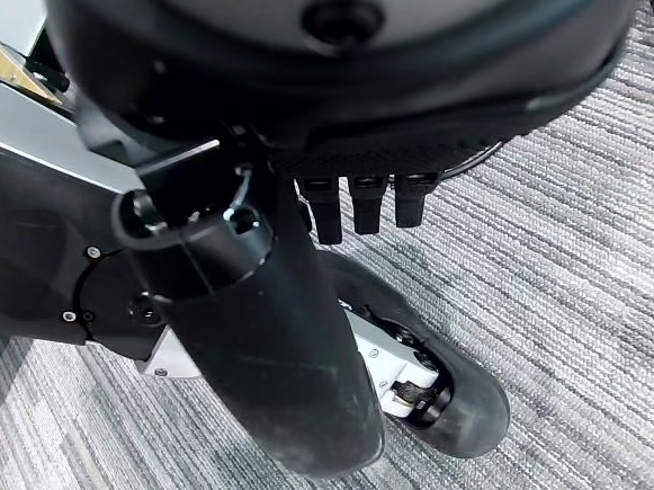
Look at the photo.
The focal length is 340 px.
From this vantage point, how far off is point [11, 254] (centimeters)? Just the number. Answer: 11
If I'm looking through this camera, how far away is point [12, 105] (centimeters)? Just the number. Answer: 11
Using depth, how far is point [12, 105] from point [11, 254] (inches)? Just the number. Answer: 2
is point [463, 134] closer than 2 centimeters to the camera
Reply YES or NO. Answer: NO
